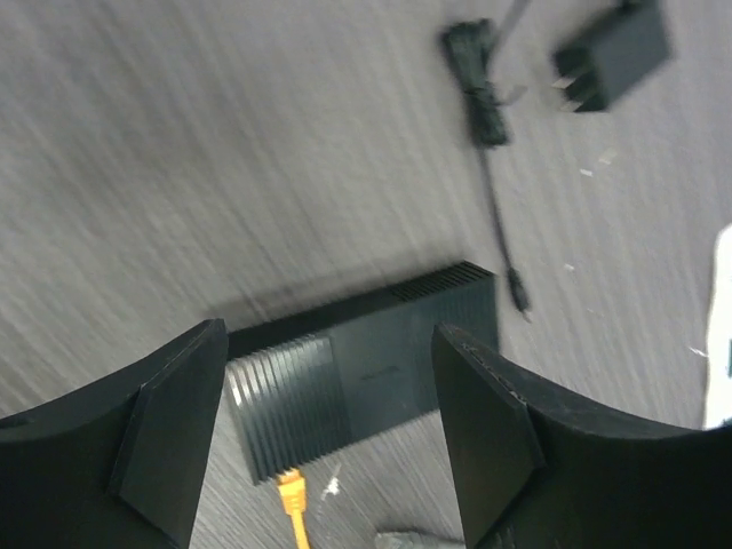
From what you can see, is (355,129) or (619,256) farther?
(619,256)

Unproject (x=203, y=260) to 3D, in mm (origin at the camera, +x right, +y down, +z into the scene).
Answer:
(-72, -6, 214)

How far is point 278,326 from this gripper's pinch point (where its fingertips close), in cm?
8.2

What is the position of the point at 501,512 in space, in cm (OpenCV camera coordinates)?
(2.5, 4.3, 9.1)

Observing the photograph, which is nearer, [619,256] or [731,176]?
[619,256]

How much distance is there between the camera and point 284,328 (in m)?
0.22

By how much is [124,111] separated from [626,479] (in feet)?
0.66

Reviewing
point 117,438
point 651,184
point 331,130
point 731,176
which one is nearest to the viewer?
point 117,438

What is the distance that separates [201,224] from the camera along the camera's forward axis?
21.0 centimetres

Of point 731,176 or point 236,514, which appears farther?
point 731,176

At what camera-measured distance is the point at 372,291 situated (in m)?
0.25

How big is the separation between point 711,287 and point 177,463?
388 millimetres

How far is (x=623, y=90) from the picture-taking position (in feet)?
0.83

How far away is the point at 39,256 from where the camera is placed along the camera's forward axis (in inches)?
7.38

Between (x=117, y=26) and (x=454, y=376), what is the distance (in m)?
0.17

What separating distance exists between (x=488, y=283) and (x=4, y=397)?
0.727 feet

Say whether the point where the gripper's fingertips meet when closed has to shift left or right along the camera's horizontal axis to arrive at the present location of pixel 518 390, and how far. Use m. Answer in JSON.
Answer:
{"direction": "right", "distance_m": 0.041}

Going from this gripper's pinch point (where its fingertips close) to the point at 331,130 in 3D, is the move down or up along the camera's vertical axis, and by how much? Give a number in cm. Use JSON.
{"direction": "up", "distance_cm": 8.4}

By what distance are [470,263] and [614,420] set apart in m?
0.19

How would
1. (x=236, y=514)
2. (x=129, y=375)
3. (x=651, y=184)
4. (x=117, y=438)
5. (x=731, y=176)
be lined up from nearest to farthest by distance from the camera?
(x=117, y=438), (x=129, y=375), (x=236, y=514), (x=651, y=184), (x=731, y=176)

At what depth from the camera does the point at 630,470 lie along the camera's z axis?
5.3 cm

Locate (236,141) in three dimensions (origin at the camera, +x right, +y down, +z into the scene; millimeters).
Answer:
(-55, -57, 207)

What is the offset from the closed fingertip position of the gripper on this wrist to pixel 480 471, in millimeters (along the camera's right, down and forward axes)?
(36, 22, -46)

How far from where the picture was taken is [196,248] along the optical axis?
211 millimetres

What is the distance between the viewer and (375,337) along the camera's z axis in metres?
0.23

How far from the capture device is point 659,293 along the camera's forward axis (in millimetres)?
343

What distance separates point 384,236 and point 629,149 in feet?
0.54
